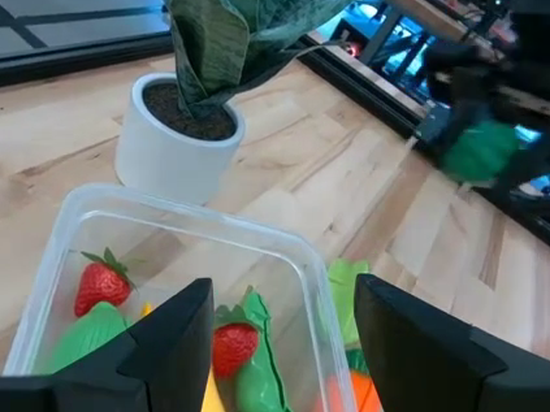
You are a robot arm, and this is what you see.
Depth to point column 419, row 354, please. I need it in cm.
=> 8 centimeters
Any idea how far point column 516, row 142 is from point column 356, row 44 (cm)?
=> 241 centimeters
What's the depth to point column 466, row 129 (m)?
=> 0.33 meters
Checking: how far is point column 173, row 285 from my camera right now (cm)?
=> 30 centimeters
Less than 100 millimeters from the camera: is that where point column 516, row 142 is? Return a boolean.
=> false
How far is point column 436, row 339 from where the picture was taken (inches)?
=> 3 inches
